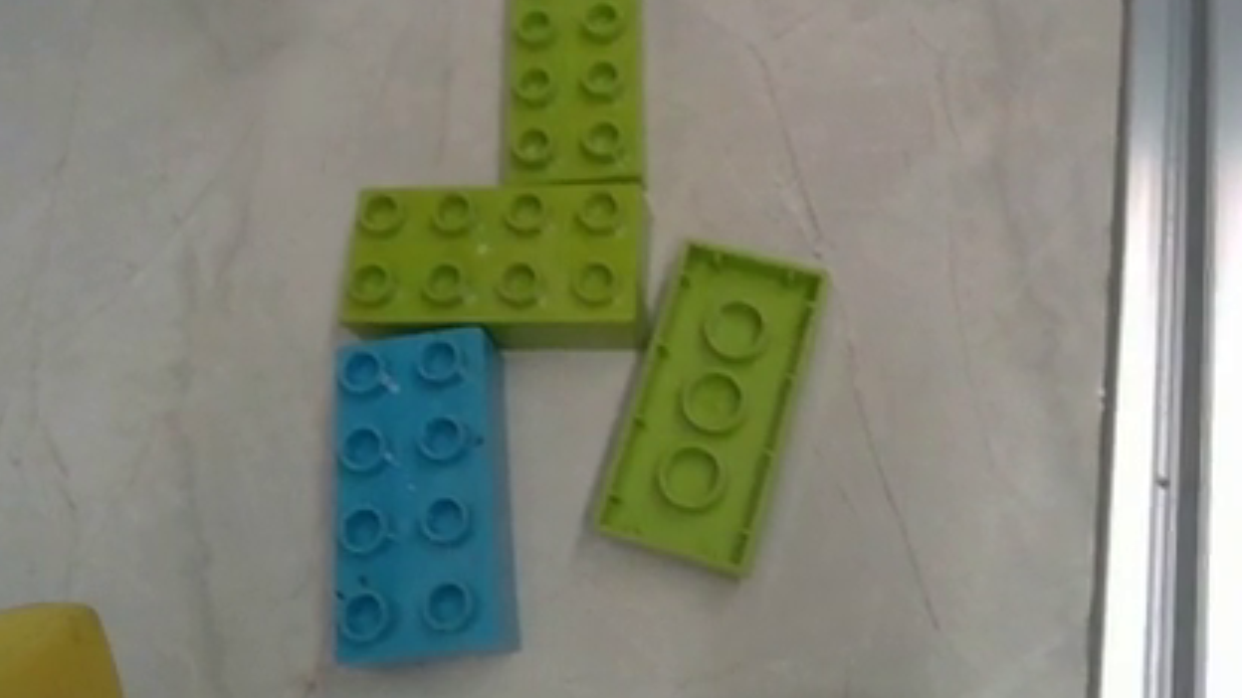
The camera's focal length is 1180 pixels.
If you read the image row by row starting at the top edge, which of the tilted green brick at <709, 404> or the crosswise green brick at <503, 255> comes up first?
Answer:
The crosswise green brick.
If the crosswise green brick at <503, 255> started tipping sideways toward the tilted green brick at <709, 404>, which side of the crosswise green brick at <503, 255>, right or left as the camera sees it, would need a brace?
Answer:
Right.
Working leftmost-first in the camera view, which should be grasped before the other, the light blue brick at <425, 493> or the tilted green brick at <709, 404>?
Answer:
The light blue brick.
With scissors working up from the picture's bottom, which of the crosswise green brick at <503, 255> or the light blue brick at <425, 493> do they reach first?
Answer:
The light blue brick.
